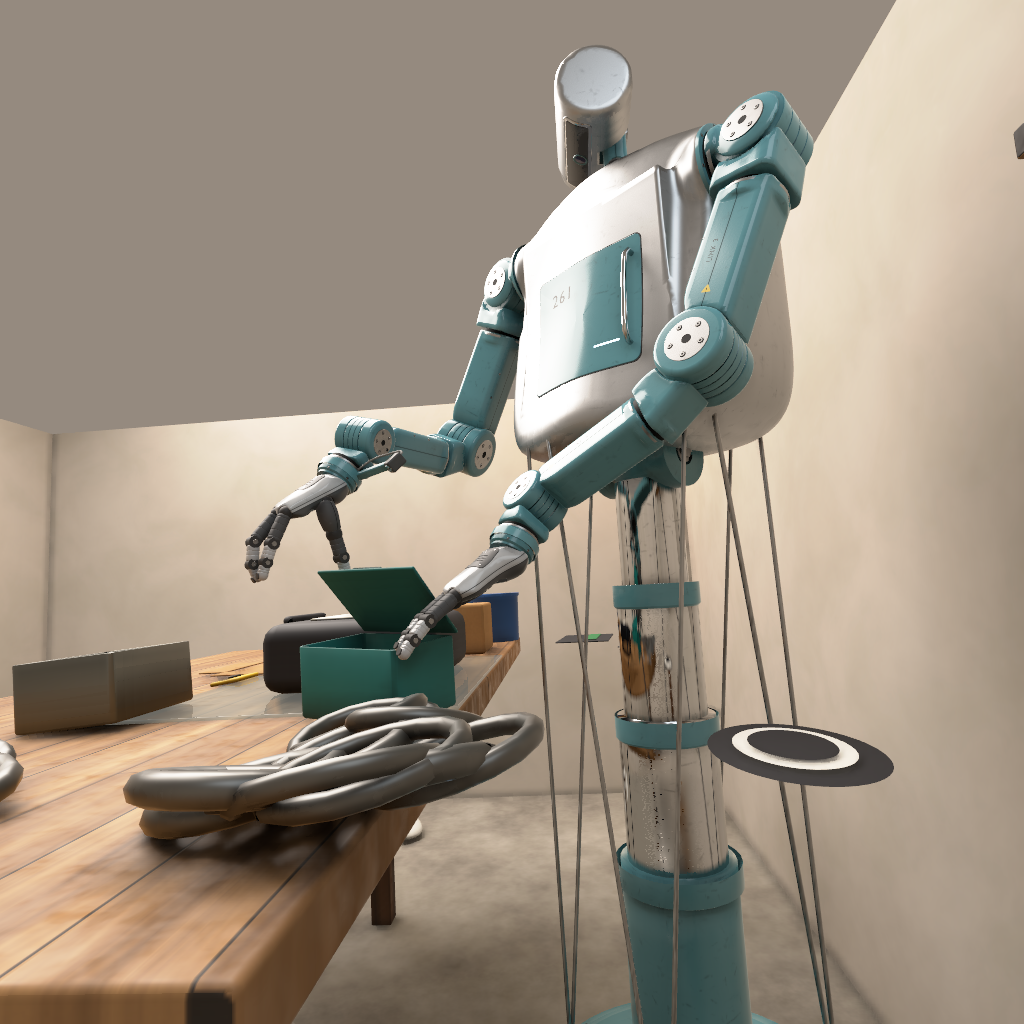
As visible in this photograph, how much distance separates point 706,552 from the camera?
2715mm

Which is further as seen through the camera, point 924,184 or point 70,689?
point 924,184

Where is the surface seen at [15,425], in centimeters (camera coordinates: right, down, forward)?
(-243.2, -42.4, 315.1)

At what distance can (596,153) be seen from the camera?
1014 millimetres

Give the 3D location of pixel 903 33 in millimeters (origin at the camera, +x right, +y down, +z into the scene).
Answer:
(644, -788, 1059)

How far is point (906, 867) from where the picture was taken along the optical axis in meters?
1.223

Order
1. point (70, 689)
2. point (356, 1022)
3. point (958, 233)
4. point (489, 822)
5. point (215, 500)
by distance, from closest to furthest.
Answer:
1. point (70, 689)
2. point (958, 233)
3. point (356, 1022)
4. point (489, 822)
5. point (215, 500)

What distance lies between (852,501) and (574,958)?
1.005 meters

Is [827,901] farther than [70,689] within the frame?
Yes

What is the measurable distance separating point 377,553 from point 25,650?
1763 millimetres

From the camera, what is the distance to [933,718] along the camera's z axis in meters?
1.100

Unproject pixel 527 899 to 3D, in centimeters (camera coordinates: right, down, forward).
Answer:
(4.8, 120.6, 200.2)

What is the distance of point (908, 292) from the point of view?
109.3 centimetres

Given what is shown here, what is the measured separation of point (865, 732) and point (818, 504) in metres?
0.511

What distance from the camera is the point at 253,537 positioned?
829 millimetres

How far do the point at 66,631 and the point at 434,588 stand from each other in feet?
6.212

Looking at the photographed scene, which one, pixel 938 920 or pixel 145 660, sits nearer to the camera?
pixel 145 660

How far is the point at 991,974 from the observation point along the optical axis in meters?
0.987

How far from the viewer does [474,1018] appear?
57.48 inches

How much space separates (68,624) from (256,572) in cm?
313.4

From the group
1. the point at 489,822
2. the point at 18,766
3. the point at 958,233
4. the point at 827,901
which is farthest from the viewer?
the point at 489,822

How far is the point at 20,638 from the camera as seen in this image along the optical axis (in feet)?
10.174

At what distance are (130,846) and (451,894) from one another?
1928 mm
